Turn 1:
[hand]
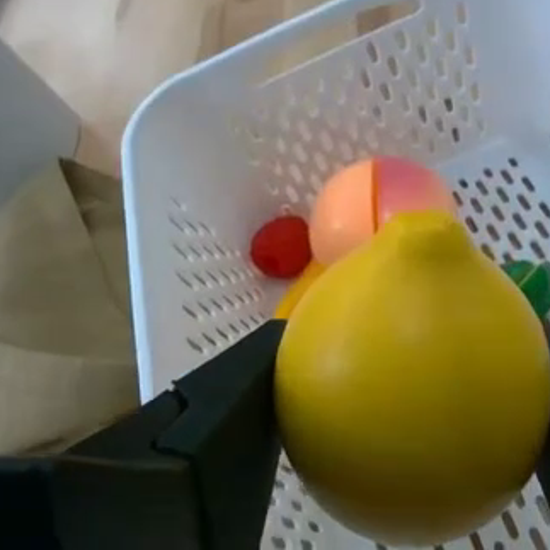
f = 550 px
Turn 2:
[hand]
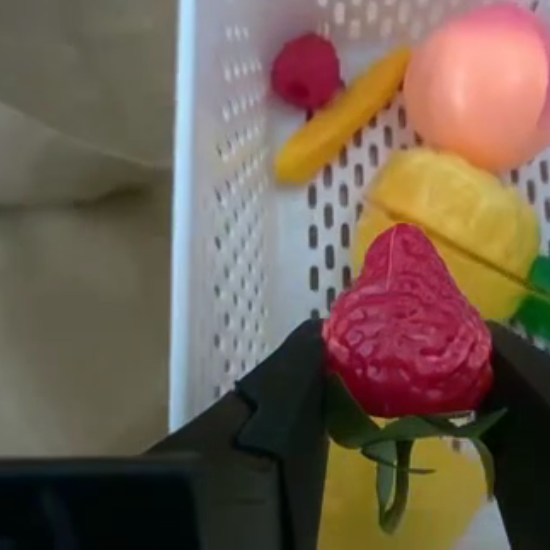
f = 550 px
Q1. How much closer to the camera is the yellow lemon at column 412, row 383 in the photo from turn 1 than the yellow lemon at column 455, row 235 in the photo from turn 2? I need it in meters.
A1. 0.075

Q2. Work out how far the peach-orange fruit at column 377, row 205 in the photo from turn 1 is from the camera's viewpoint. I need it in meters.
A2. 0.196

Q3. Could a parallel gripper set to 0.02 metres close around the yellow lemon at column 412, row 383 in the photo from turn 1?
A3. No

